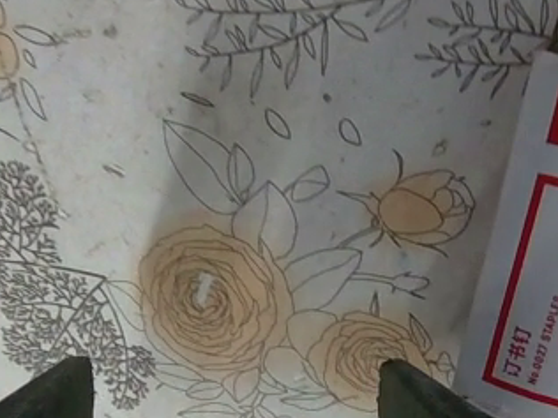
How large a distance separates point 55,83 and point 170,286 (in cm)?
5.5

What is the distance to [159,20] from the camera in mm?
151

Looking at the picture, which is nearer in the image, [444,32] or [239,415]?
[444,32]

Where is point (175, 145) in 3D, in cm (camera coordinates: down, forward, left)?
(-1.4, 15.8, 2.3)

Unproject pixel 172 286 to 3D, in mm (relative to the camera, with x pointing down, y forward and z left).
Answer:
(19, 170, 27)

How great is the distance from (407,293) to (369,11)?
2.31 inches

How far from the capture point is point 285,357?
166 millimetres

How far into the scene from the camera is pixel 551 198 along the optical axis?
0.127 m

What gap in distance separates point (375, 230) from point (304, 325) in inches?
1.16

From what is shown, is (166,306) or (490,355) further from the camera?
(166,306)

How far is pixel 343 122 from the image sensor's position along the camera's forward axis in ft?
0.478

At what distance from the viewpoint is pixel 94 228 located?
171 millimetres

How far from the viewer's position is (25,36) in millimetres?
161

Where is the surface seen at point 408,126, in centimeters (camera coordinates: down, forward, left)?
(-1.6, 14.2, -2.6)

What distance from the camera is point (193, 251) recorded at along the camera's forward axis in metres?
0.165

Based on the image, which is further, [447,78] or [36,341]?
[36,341]

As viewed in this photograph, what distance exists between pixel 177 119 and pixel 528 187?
2.95 inches

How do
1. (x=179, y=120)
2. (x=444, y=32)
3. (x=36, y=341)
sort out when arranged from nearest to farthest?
(x=444, y=32), (x=179, y=120), (x=36, y=341)

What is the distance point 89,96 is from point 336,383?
89 mm

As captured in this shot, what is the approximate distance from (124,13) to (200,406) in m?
0.098

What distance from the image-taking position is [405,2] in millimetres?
136

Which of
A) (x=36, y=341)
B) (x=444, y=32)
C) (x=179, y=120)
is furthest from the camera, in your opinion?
(x=36, y=341)

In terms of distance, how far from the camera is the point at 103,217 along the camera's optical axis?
169mm
